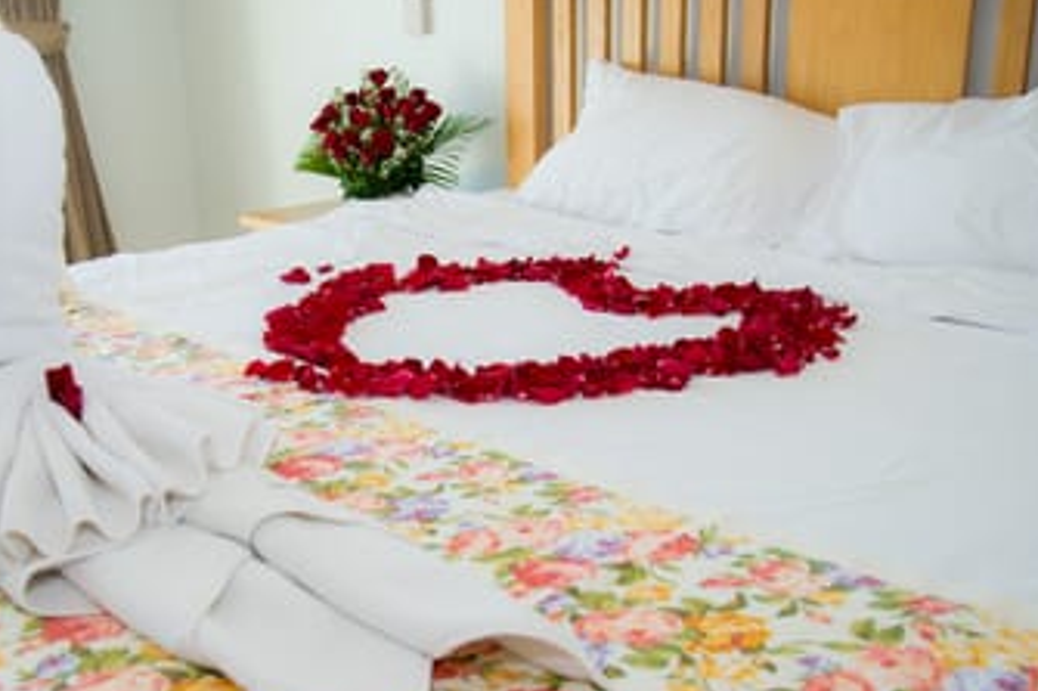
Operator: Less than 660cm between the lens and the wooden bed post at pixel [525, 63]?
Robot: yes
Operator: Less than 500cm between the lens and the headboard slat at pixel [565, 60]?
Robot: yes
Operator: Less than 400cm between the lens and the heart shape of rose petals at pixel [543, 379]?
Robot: yes
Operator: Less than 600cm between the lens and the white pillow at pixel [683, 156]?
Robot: yes
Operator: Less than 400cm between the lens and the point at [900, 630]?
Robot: yes
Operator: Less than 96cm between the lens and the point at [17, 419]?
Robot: no
